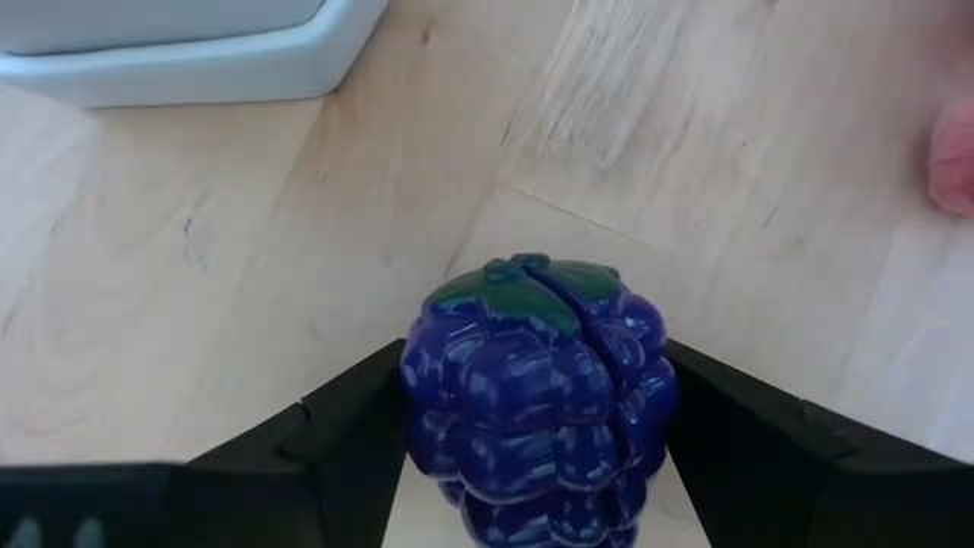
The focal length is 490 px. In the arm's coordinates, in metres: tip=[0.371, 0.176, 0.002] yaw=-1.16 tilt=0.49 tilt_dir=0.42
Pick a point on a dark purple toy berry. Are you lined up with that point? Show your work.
Dark purple toy berry: at (536, 404)
Going straight down, the gripper lands at: (536, 364)
Error right in the image ≈ -0.003 m
Error up in the image ≈ -0.004 m
Image right, in the arm's axes = (cos(yaw), sin(yaw)) = (cos(-1.16), sin(-1.16)) = (0.399, -0.917)
Image up, in the arm's axes = (-sin(yaw), cos(yaw)) = (0.917, 0.399)
Move = error right × image right + error up × image up = -0.003 × (0.399, -0.917) + (-0.004) × (0.917, 0.399) = (-0.005, 0.001) m
New position = tip + move = (0.371, 0.176) + (-0.005, 0.001) = (0.366, 0.177) m
Distance to move = √((-0.005)² + 0.001²) = 0.005 m
Lined up (within 0.02 m)? 0.005 < 0.02, so yes
